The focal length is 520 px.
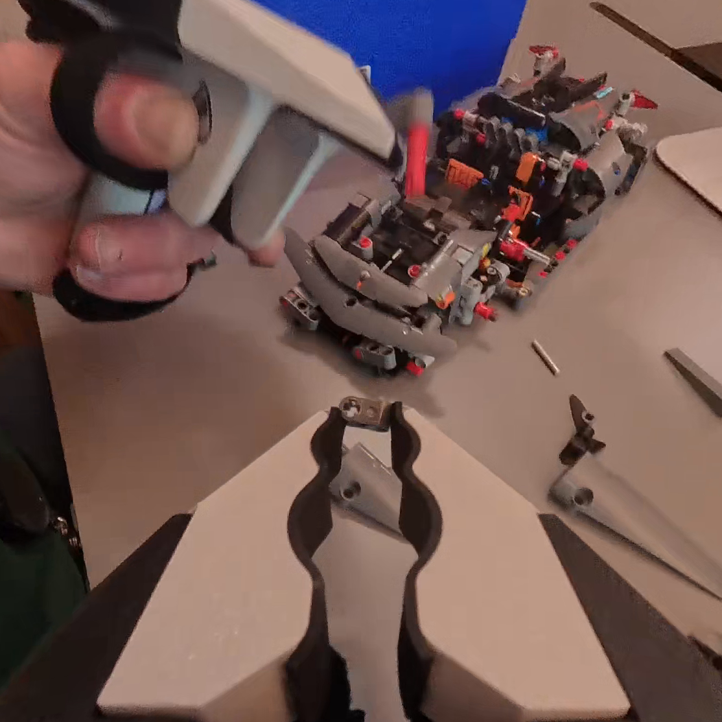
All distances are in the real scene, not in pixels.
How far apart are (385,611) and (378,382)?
117 millimetres

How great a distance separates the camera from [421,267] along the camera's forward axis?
0.871ft

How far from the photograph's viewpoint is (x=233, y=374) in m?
0.269

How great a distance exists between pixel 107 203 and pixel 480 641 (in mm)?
203

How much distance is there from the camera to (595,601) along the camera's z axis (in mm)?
72

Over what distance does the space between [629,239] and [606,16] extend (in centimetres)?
38.1

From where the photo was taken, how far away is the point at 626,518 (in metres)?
0.215

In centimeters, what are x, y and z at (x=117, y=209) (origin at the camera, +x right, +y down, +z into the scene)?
(-9.0, -5.2, 21.0)

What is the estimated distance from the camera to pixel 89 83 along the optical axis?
0.544 ft

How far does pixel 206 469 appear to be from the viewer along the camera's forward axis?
0.758 feet

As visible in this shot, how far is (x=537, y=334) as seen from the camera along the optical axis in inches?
11.88

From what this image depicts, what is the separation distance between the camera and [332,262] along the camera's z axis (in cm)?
27.3

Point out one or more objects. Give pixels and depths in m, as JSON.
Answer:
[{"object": "long grey panel", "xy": [639, 533], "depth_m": 0.212}, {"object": "red pin", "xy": [417, 155], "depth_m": 0.143}, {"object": "small grey connector", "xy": [364, 411], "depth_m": 0.146}, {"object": "grey table", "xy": [181, 411], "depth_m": 0.252}]

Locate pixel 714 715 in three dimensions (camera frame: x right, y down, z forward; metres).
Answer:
(0.043, 0.043, 0.055)
